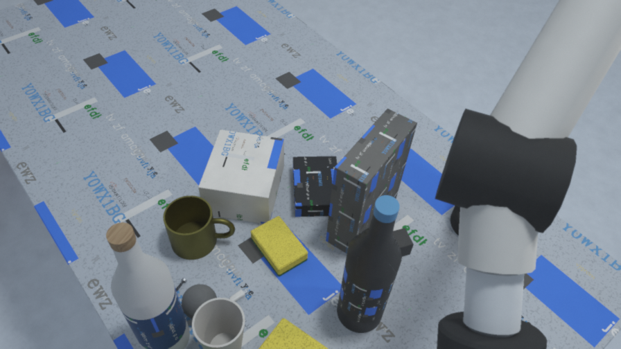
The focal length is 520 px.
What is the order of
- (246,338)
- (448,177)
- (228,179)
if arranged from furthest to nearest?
(228,179)
(246,338)
(448,177)

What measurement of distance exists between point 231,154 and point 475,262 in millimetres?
660

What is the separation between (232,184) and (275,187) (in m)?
0.092

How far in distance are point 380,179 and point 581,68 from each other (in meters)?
0.489

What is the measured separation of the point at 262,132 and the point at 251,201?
24.3 centimetres

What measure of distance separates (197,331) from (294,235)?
25.0cm

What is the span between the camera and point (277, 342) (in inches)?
31.43

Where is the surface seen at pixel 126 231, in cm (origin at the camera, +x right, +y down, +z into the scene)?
(-21.1, 6.6, 59.6)

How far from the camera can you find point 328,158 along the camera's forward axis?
1032 mm

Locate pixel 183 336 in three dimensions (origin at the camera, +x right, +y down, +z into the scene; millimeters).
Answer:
(-194, 248, 792)

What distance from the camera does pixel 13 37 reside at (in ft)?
4.251

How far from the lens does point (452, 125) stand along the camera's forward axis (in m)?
2.234

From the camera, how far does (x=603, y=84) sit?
2.451m

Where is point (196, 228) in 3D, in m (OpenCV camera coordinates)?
(-0.210, 0.099, 0.954)

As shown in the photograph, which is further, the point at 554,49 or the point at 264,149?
the point at 264,149

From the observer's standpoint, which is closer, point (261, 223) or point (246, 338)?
point (246, 338)

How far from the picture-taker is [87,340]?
1576 millimetres

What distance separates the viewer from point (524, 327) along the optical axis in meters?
0.392

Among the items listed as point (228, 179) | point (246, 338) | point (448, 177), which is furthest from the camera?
point (228, 179)

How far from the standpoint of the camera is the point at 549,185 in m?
0.340

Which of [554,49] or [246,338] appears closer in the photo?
[554,49]

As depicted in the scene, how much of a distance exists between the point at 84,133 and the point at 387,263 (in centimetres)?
73.6

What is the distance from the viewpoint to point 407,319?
861mm
